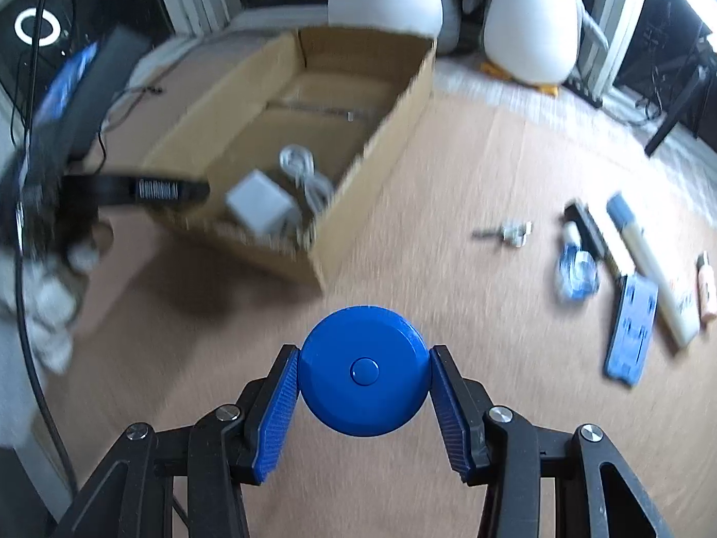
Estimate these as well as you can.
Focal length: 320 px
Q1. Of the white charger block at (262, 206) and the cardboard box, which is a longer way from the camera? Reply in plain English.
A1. The cardboard box is the more distant one.

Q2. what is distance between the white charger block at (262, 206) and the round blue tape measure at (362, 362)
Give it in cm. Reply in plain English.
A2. ~13.4 centimeters

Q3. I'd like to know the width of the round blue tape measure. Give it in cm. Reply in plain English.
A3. Looks like 4.7 centimeters.

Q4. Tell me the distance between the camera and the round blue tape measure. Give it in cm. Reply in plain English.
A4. The depth is 10.7 centimeters.

